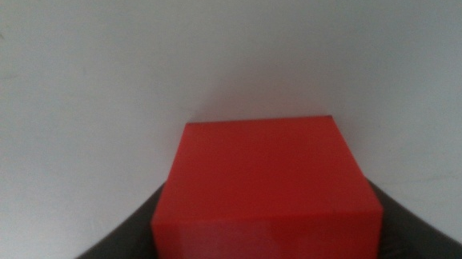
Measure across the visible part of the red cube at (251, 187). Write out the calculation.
True size: about 5.2 cm
Edges: (164, 187), (370, 187)
Apparent size = 370 - 164 = 206 px
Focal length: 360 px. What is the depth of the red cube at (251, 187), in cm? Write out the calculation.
Distance from the camera = focal length * true size / apparent size = 360 * 5.2 / 206 = 9.1 cm
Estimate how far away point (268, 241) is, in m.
0.09
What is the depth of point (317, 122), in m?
0.12
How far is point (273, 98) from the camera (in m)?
0.12
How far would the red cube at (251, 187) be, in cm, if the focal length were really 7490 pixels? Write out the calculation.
Distance from the camera = focal length * true size / apparent size = 7490 * 5.2 / 206 = 189.1 cm
